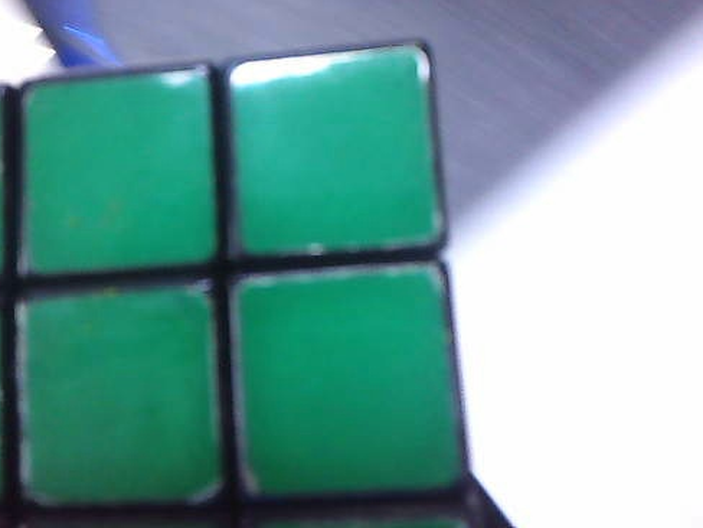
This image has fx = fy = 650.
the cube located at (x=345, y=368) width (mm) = 18
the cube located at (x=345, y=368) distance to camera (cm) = 6
